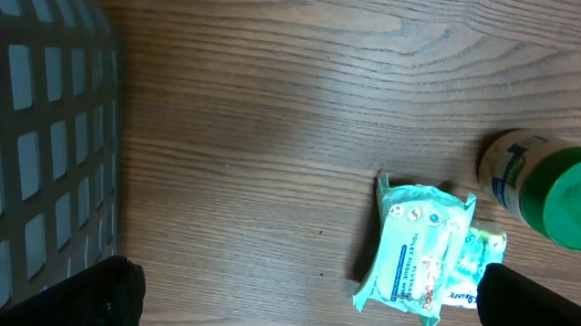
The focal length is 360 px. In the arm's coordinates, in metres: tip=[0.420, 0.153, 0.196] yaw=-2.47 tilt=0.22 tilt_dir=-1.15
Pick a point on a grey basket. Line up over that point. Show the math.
Grey basket: pixel (35, 58)
Spot straight below the gripper: (291, 134)
Offset right in the image ≈ -0.103 m
Offset up in the image ≈ 0.057 m
Image right, in the arm's axes = (cos(yaw), sin(yaw)) = (cos(-2.47), sin(-2.47)) = (-0.783, -0.622)
Image up, in the arm's axes = (-sin(yaw), cos(yaw)) = (0.622, -0.783)
Move = offset right * image right + offset up * image up = -0.103 * (-0.783, -0.622) + 0.057 * (0.622, -0.783) = (0.116, 0.019) m
Target = tip + move = (0.420, 0.153) + (0.116, 0.019) = (0.536, 0.172) m
Length of the move = sqrt(0.116^2 + 0.019^2) = 0.118 m
Lined up before moving (within 0.02 m)? 0.118 >= 0.02, so no
